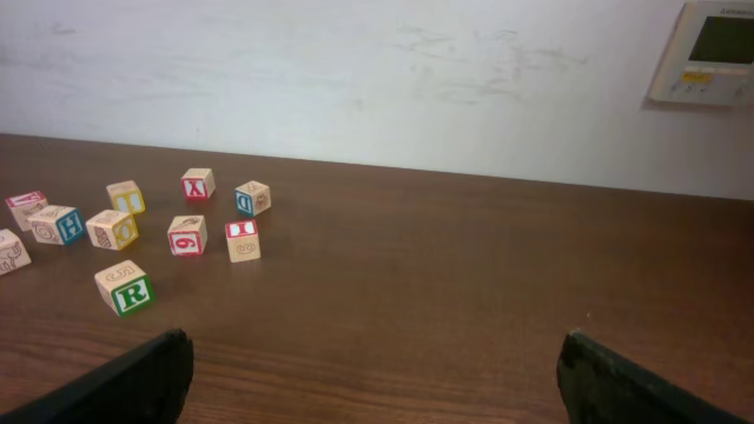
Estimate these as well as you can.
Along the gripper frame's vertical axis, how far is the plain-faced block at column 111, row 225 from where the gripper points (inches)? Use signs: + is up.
-4.0
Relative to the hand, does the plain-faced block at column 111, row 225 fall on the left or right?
left
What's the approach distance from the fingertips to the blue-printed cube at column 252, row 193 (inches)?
14.1
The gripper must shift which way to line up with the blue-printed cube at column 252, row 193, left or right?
left
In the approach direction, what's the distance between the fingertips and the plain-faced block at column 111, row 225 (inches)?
10.6
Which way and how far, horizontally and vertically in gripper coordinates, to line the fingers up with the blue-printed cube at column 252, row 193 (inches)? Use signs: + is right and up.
[-5.9, -4.0]
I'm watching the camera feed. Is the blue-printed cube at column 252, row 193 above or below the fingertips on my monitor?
above
